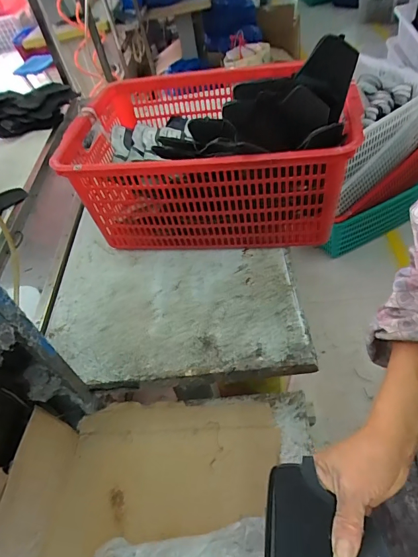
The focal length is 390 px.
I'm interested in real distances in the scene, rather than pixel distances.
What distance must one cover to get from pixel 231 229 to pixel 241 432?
381mm

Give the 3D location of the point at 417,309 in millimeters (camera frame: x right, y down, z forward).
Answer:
(200, 30, 373)

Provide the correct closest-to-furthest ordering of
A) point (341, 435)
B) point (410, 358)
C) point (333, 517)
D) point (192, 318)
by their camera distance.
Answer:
point (333, 517) < point (410, 358) < point (192, 318) < point (341, 435)

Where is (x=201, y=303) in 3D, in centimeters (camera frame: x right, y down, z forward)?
(-1.5, 5.0, 76.0)

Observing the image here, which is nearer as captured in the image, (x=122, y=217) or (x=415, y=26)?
(x=122, y=217)

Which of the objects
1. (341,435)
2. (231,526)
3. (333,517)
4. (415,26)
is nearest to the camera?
(333,517)

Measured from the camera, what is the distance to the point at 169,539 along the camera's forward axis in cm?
55.8

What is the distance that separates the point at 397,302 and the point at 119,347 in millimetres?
495

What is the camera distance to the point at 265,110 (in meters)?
0.69

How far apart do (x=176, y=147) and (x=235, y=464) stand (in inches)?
22.55

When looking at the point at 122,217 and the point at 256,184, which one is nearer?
the point at 256,184

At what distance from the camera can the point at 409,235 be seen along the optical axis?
179.1cm

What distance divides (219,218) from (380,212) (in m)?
1.10

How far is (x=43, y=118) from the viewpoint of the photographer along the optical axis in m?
1.34

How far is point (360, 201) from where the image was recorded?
151.6cm

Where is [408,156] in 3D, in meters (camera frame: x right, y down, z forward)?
(0.776, -0.475, 1.514)

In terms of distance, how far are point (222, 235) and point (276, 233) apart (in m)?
0.11

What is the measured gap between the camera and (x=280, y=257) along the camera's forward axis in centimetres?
81.4

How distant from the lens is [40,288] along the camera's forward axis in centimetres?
87.7

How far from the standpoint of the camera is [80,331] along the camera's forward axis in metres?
0.76

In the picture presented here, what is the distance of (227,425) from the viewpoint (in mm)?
668

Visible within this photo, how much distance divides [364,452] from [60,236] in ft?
2.78

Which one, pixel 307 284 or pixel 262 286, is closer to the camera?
pixel 262 286
